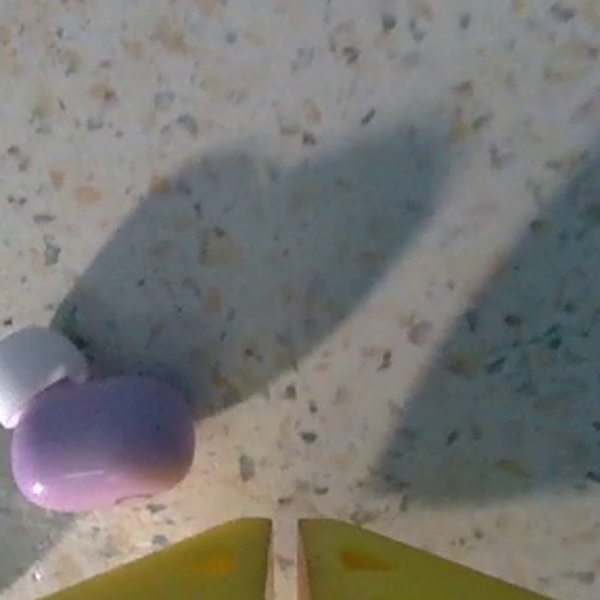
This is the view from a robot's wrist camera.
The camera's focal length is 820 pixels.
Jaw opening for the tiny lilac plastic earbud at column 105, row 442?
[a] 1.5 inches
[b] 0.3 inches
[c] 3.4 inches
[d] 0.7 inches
[d] 0.7 inches
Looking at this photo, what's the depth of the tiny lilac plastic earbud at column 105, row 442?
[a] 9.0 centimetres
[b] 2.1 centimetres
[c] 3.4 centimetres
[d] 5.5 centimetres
[a] 9.0 centimetres
